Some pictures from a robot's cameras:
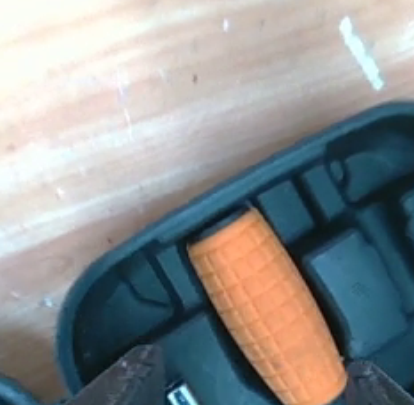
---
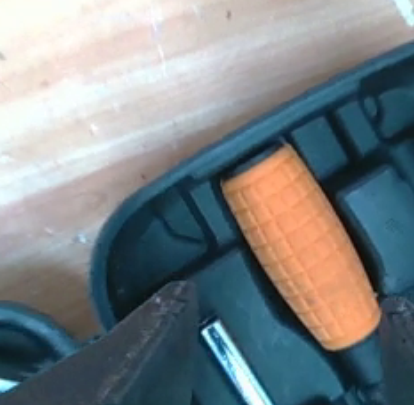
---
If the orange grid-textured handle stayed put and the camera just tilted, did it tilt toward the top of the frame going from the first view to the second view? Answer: no
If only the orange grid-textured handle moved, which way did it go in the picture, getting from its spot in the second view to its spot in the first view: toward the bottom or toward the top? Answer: toward the bottom
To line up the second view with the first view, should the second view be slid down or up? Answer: down
